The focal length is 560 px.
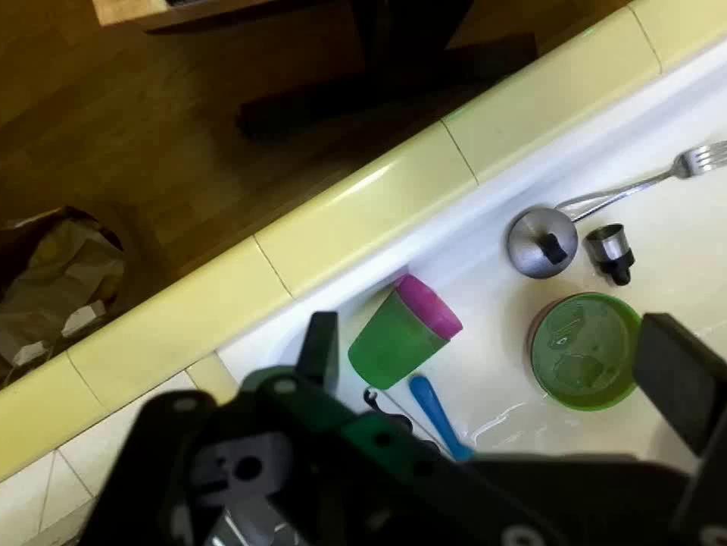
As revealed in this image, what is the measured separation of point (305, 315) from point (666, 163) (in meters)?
0.420

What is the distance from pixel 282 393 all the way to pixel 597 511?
0.061 m

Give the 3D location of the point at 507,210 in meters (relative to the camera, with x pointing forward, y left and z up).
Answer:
(0.558, -0.146, 0.063)

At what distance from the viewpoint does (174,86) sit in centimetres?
124.4

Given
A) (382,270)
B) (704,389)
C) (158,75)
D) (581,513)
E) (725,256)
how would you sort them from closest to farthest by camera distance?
(581,513), (704,389), (382,270), (725,256), (158,75)

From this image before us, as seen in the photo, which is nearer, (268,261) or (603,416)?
(268,261)

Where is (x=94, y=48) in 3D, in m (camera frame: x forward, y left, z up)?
(1.233, 0.586, 0.490)

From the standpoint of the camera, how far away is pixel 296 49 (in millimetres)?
1238

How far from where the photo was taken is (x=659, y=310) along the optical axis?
0.595 meters

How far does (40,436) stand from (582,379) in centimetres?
48.6

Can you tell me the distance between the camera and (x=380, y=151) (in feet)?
4.141

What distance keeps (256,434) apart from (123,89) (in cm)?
131.3

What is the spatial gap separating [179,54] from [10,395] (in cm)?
102.5

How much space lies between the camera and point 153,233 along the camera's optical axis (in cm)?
127.4

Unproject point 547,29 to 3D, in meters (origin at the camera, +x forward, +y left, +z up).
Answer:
(1.216, -0.406, 0.536)

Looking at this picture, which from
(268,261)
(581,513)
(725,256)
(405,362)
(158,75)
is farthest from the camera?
(158,75)

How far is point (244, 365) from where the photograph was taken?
0.426 m

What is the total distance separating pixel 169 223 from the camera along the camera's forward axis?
127.3cm

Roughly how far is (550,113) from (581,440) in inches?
15.00

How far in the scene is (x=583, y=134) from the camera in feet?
1.348

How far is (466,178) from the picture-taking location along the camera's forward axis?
15.42 inches

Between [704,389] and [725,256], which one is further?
[725,256]

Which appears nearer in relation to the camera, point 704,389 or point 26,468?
point 704,389
